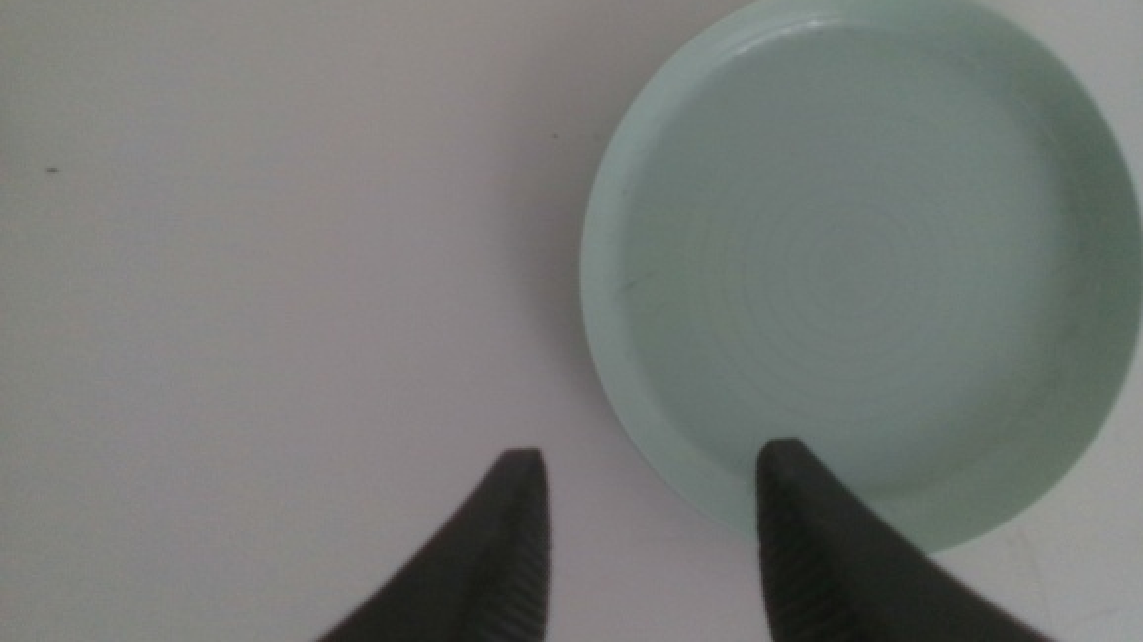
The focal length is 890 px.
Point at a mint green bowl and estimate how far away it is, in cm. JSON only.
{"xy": [867, 255], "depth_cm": 30.6}
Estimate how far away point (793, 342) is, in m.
0.304
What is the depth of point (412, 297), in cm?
29.8
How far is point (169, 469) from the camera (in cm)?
29.1
